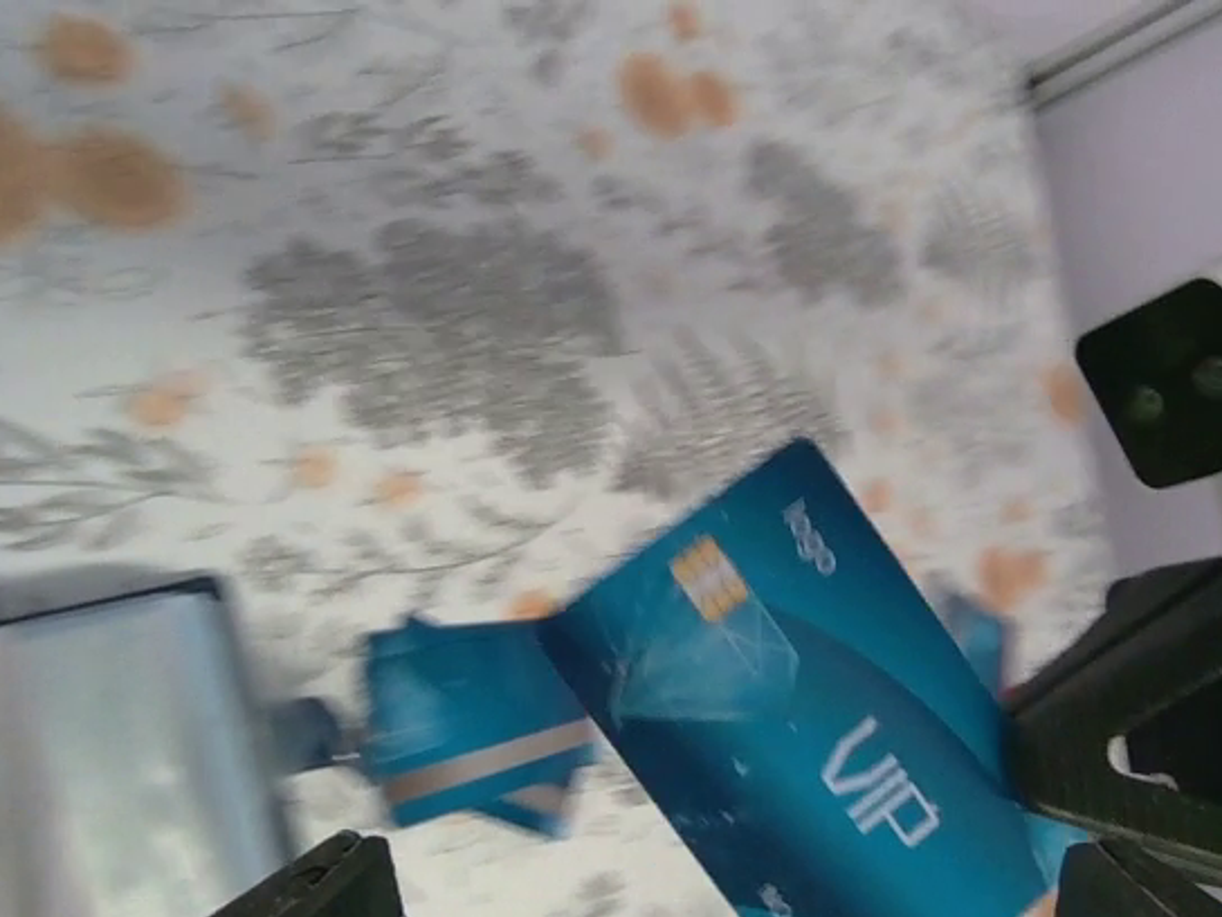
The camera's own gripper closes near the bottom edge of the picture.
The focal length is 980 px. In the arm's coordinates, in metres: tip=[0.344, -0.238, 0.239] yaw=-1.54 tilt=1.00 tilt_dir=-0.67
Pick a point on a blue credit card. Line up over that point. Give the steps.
Blue credit card: pixel (760, 661)
Spot straight below the gripper: (144, 837)
Error right in the image: about 0.037 m
Error up in the image: about 0.029 m
Image right, in the arm's axes = (cos(yaw), sin(yaw)) = (cos(-1.54), sin(-1.54)) = (0.031, -1.000)
Image up, in the arm's axes = (-sin(yaw), cos(yaw)) = (1.000, 0.031)
Move = error right * image right + error up * image up = 0.037 * (0.031, -1.000) + 0.029 * (1.000, 0.031) = (0.030, -0.036) m
Goal = tip + move = (0.344, -0.238) + (0.030, -0.036) = (0.374, -0.274) m
Length of the move = sqrt(0.030^2 + (-0.036)^2) = 0.047 m
Lined up already (within 0.02 m)? 0.047 >= 0.02, so no
